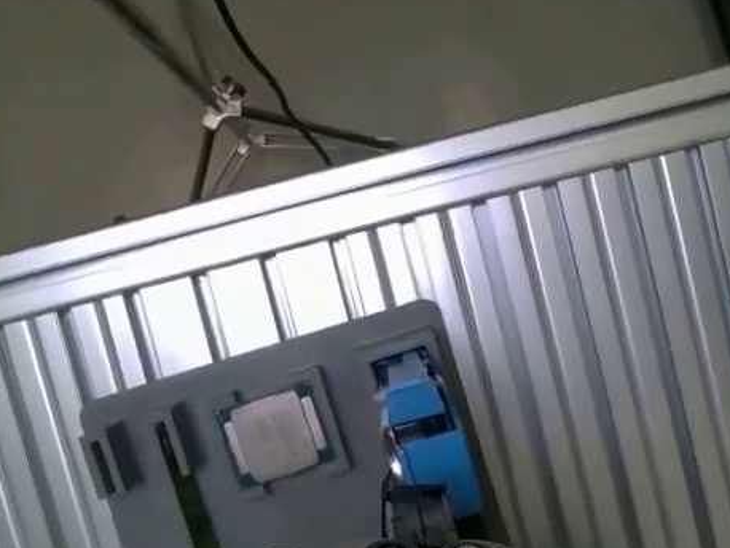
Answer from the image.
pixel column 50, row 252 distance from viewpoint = 348 millimetres
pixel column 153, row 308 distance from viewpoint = 347 millimetres
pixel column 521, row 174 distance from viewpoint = 347 millimetres
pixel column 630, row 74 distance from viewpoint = 1143 millimetres
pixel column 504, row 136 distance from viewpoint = 346 millimetres
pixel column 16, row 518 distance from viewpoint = 344 millimetres
